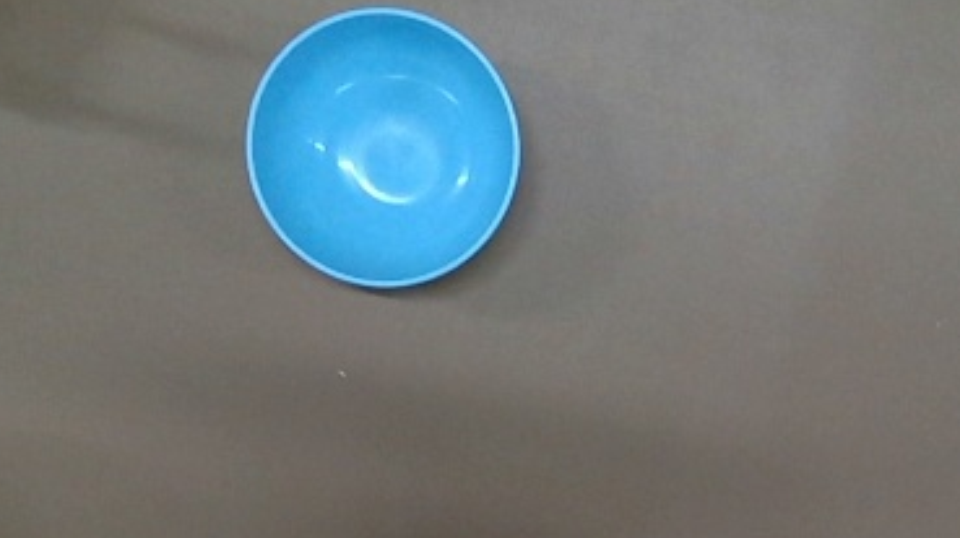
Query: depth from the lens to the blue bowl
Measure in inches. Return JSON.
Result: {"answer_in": 20.7}
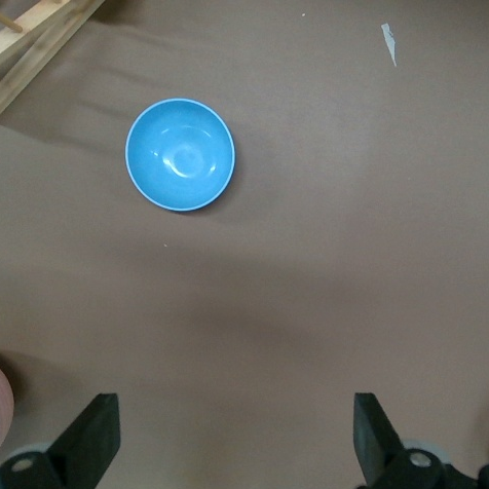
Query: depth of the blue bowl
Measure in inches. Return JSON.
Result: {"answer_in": 20.4}
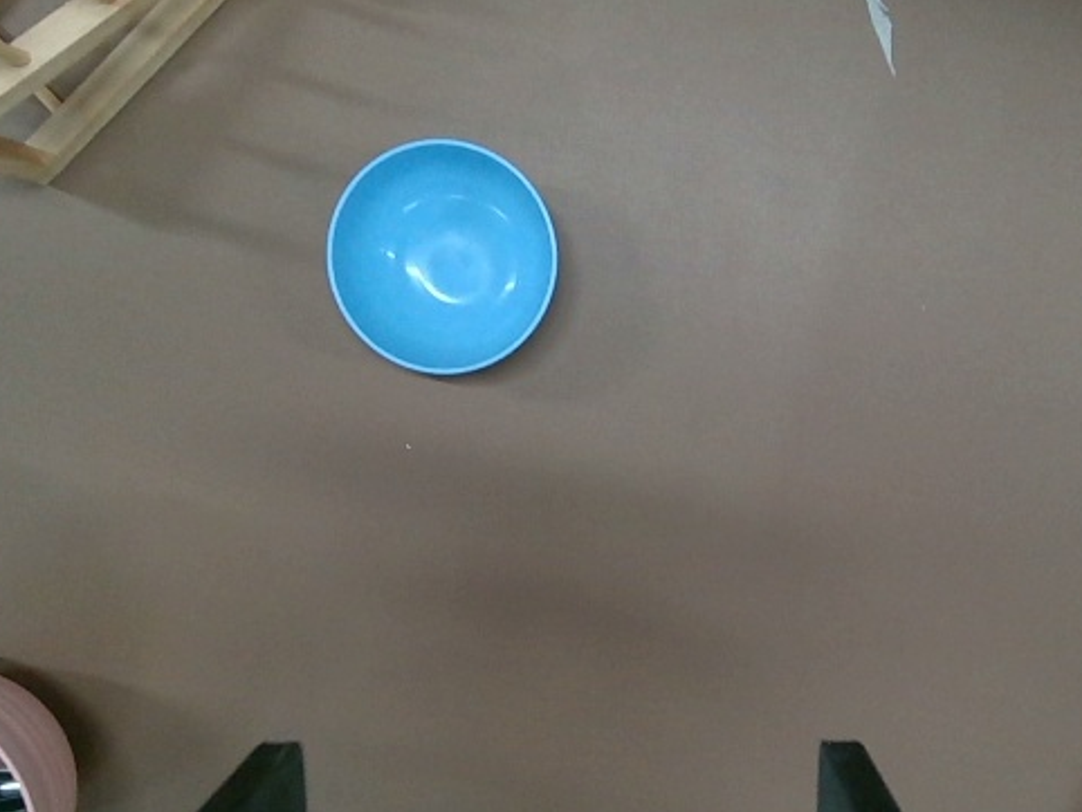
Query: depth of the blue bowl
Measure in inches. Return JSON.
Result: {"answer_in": 21.0}
